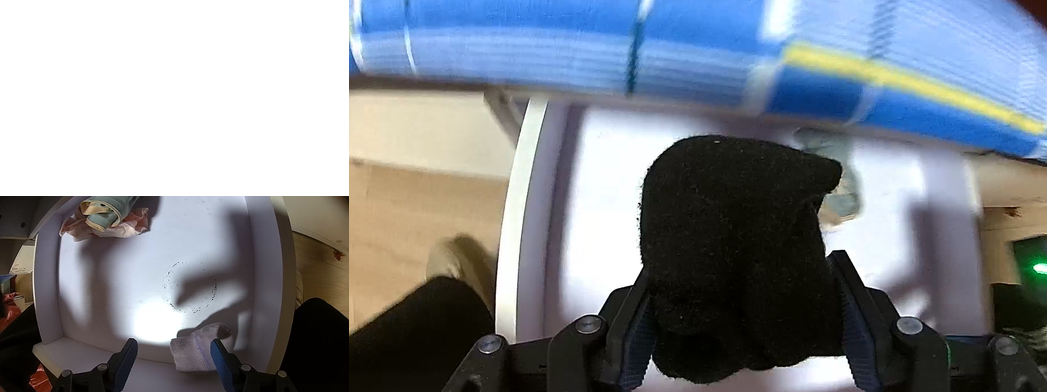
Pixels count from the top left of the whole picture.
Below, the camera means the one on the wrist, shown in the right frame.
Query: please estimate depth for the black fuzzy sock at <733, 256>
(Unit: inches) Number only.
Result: 3.3
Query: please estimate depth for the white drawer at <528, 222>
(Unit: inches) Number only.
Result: 8.8
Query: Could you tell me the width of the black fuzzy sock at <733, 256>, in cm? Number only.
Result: 5.0
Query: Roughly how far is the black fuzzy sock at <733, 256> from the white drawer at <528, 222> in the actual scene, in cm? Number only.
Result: 21.5
